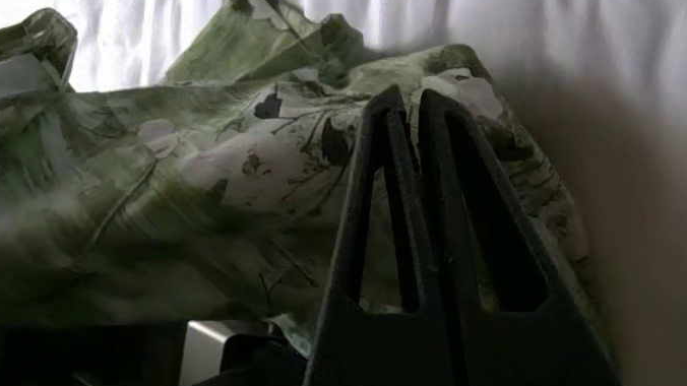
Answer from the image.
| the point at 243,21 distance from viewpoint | 47.1 cm. |
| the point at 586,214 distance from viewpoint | 36.9 cm. |
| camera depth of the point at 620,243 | 36.0 cm. |
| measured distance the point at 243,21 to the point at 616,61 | 26.1 cm. |
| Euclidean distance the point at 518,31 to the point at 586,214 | 11.2 cm. |
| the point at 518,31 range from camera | 36.9 cm. |
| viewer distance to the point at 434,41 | 40.4 cm. |
